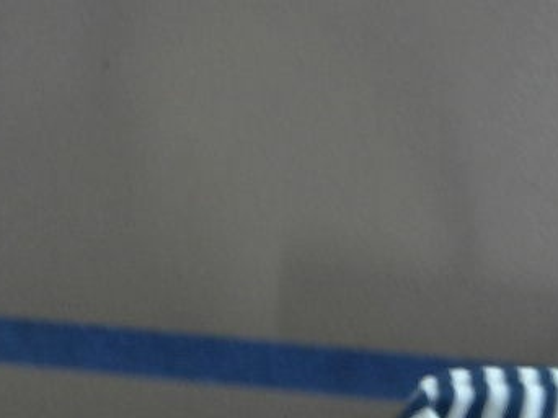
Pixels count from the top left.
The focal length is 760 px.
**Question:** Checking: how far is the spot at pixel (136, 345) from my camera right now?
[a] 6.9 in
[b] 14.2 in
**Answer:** a

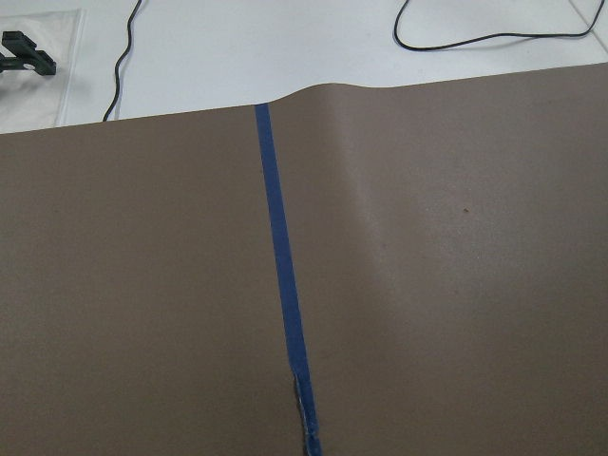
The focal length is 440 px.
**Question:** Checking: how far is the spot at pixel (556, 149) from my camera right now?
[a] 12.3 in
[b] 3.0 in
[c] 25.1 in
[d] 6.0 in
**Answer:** a

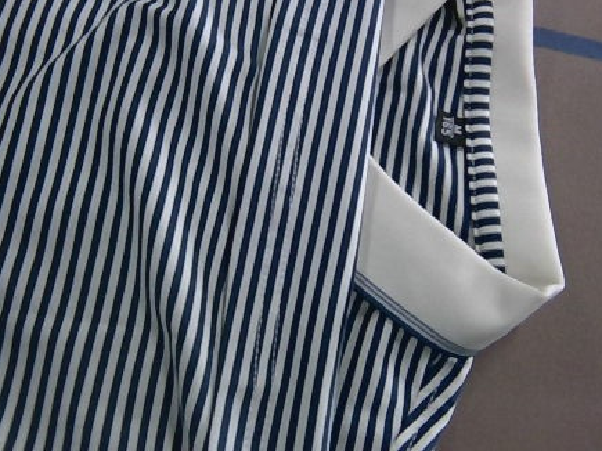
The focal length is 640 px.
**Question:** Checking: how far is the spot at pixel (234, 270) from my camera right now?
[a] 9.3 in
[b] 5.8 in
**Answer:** a

